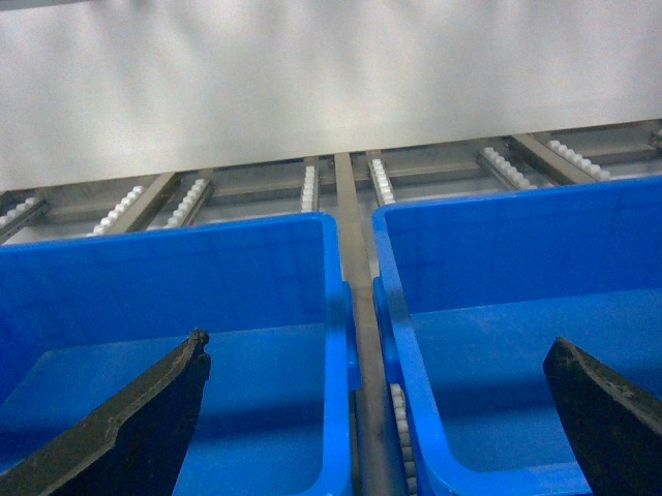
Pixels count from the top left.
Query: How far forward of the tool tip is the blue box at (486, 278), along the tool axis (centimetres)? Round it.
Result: 36
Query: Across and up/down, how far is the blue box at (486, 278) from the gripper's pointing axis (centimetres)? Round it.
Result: right: 17, then down: 21
